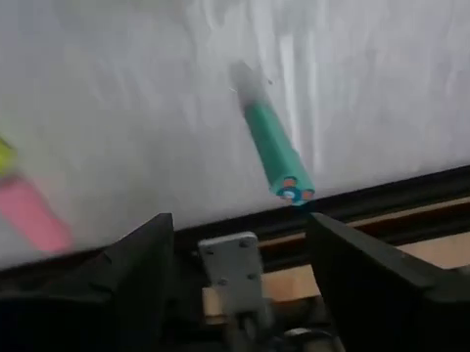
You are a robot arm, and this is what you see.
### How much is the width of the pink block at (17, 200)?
3.0 cm

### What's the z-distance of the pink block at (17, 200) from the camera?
23.6 cm

